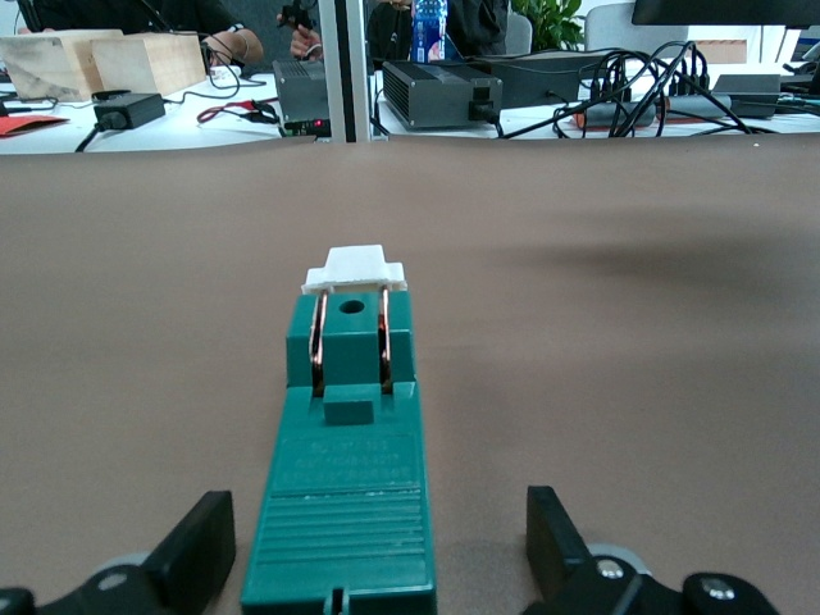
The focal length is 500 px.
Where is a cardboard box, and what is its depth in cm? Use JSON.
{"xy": [137, 63], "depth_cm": 84.4}
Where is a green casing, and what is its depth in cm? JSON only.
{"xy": [342, 545], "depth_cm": 11.6}
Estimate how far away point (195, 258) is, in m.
0.315
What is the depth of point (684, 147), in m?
0.524
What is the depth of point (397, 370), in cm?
16.0
